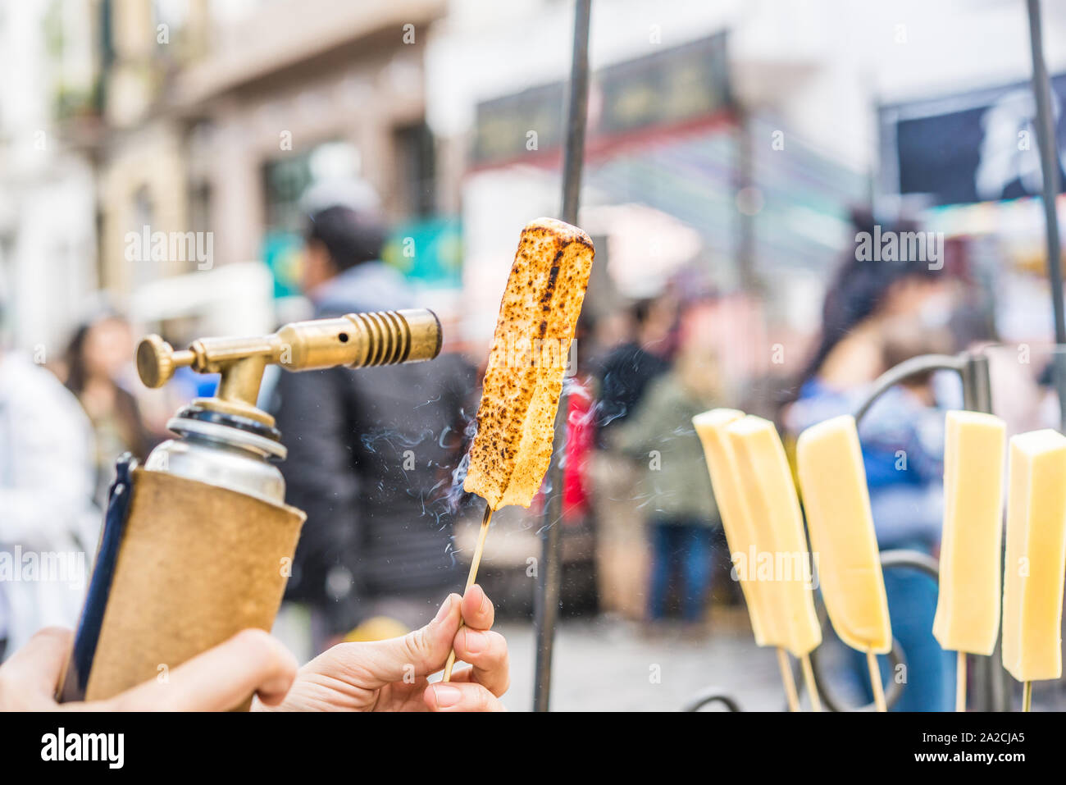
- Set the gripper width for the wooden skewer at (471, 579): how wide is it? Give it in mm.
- About 4 millimeters.
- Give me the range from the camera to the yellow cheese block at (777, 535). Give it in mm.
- I'd say 708 millimeters.
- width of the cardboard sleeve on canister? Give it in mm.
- Approximately 70 millimeters.
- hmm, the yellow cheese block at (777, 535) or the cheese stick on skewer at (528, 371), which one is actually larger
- the cheese stick on skewer
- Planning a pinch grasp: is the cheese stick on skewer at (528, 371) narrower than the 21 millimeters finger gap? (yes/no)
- no
